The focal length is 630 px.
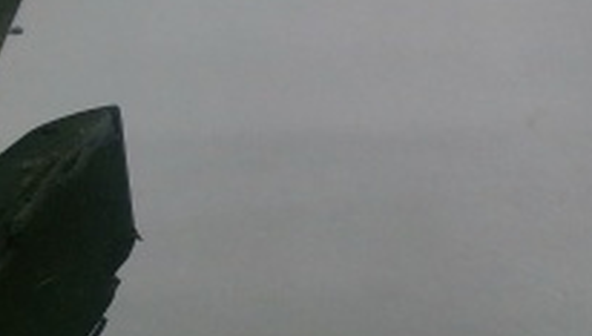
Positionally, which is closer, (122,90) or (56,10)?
(122,90)

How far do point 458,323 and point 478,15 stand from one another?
0.105 metres

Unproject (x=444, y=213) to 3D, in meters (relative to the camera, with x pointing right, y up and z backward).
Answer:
(0.037, -0.011, -0.152)

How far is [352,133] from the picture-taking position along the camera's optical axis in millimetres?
169

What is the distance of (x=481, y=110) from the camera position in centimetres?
17.2

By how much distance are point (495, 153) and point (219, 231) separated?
0.074 meters

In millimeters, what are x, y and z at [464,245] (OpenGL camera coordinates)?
(40, -18, -147)

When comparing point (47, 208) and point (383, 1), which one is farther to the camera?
point (383, 1)

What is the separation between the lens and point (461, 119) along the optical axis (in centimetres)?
17.0

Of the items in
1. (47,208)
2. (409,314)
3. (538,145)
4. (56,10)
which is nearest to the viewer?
(47,208)

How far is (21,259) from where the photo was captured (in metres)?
0.069

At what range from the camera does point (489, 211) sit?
0.152 meters

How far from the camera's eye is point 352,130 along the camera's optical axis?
0.169 meters

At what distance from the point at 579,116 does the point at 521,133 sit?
19 millimetres

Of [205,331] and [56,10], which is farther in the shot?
[56,10]

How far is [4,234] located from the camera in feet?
0.220

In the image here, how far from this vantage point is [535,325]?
13.4 cm

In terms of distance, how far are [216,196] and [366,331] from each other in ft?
0.165

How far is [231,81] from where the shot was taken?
0.183 meters

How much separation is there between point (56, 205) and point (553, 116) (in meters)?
0.138

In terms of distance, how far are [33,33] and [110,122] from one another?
5.12 inches

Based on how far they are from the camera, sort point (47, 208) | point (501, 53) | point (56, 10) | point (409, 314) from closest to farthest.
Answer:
1. point (47, 208)
2. point (409, 314)
3. point (501, 53)
4. point (56, 10)

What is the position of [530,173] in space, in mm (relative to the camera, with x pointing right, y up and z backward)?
(61, -2, -158)
